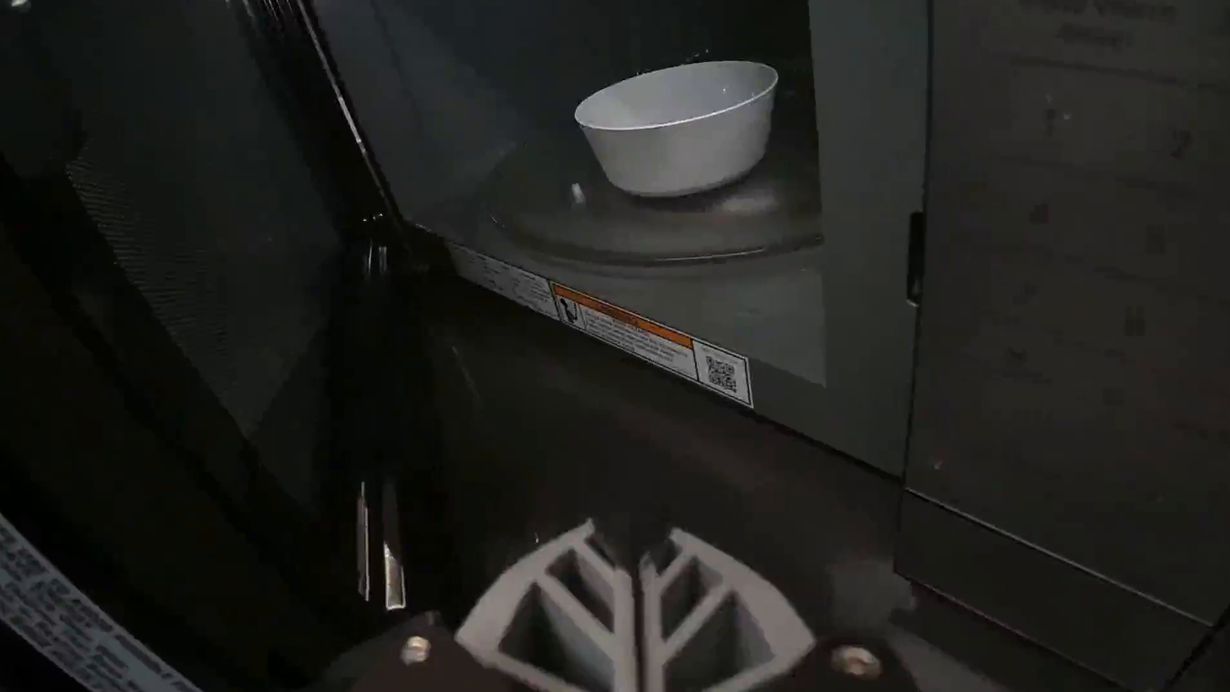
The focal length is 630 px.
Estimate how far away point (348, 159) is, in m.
0.420
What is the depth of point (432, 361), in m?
0.386
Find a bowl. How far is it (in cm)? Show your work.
Location: (677, 128)
Endpoints: (592, 149), (772, 111)
Apparent span = √((772 − 592)² + (149 − 111)²) = 184 px
Actual span ≈ 10.0 cm
Distance from the camera = focal length × actual span / apparent span = 630 × 10.0 / 184 = 34.2 cm
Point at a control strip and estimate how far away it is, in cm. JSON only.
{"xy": [1156, 131], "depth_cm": 8.5}
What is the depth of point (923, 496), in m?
0.170
